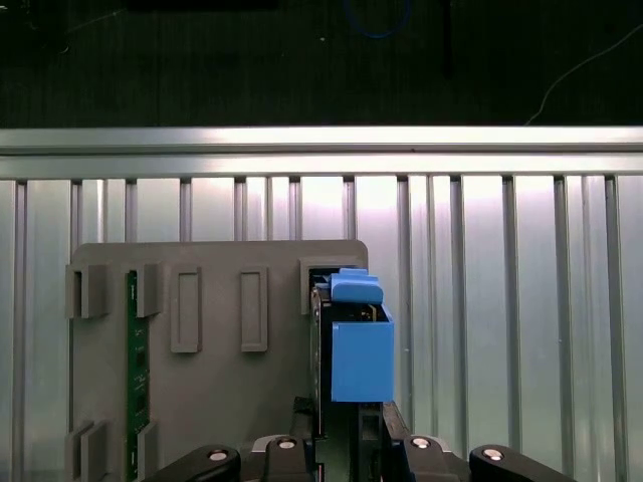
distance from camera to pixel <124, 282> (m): 0.272
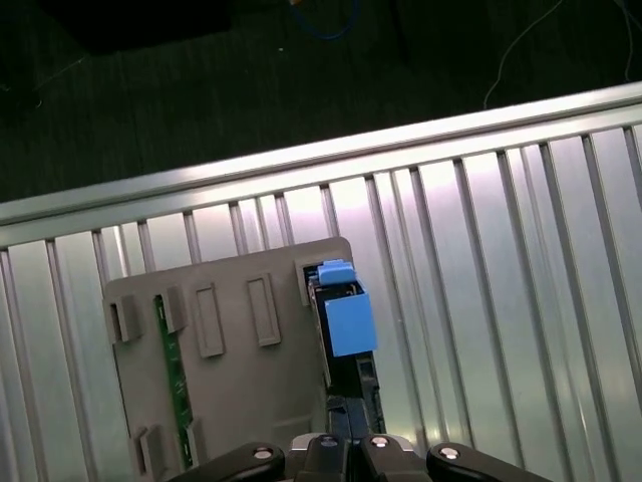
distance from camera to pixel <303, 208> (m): 0.342
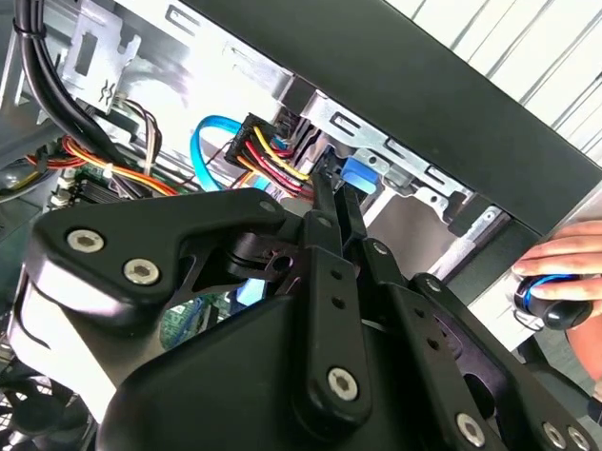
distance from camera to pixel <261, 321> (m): 0.078
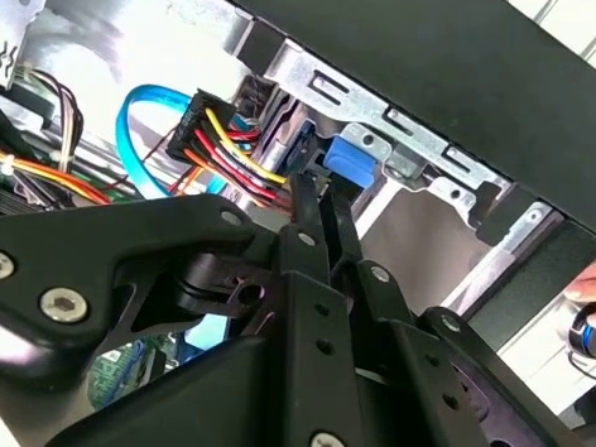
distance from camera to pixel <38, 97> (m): 0.298
